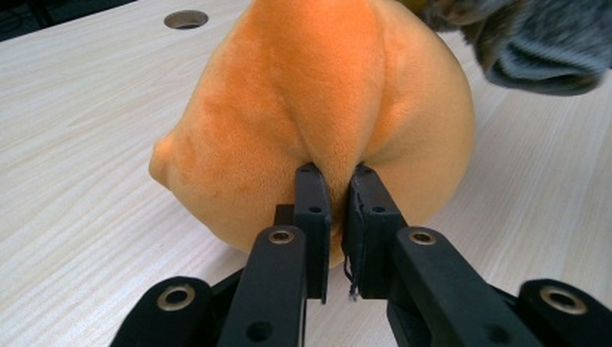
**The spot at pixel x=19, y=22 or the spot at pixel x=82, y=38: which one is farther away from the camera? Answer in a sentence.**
In terms of distance to the camera, between the spot at pixel x=19, y=22 and the spot at pixel x=82, y=38 the larger belongs to the spot at pixel x=19, y=22.

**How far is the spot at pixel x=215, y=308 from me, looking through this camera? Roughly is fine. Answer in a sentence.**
Measured from the camera, the spot at pixel x=215, y=308 is 6 cm away.

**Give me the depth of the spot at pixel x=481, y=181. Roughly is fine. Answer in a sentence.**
The camera sees the spot at pixel x=481, y=181 at a depth of 23 cm.

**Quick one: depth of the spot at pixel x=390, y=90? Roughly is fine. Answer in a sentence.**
The distance between the lens and the spot at pixel x=390, y=90 is 10 cm.

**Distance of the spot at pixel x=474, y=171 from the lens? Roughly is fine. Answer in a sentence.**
Relative to the camera, the spot at pixel x=474, y=171 sits at a depth of 23 cm.

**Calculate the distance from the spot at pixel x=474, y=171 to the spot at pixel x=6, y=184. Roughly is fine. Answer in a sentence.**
The real-world distance between the spot at pixel x=474, y=171 and the spot at pixel x=6, y=184 is approximately 32 cm.

